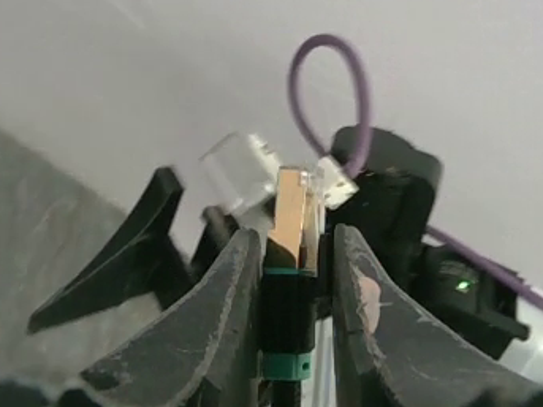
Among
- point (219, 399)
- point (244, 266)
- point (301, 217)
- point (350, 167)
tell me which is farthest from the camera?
point (350, 167)

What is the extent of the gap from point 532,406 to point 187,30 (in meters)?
0.62

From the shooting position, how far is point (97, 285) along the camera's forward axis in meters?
0.41

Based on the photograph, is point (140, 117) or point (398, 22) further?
point (140, 117)

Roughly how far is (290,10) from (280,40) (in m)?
0.03

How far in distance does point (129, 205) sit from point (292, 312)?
632mm

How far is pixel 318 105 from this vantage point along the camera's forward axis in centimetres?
66.9

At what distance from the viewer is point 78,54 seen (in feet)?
2.15

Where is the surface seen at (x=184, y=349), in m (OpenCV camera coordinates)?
(-0.010, 0.017, 0.083)

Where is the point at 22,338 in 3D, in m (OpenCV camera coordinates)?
(-0.201, 0.108, 0.574)

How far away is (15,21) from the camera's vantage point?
635 millimetres

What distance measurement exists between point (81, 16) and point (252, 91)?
0.566 ft

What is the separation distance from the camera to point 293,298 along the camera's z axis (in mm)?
131

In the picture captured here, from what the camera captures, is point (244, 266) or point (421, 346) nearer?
point (421, 346)

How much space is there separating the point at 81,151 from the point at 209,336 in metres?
0.68

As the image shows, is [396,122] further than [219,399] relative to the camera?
Yes

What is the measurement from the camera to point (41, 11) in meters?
0.63

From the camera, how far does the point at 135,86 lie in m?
0.67

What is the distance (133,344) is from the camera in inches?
3.35

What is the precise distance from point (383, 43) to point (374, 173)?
264 millimetres

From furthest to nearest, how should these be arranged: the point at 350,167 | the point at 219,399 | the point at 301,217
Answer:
1. the point at 350,167
2. the point at 301,217
3. the point at 219,399

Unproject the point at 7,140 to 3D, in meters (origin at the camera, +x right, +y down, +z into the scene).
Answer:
(-0.252, -0.061, 0.663)

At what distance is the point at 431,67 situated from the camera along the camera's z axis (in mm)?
630
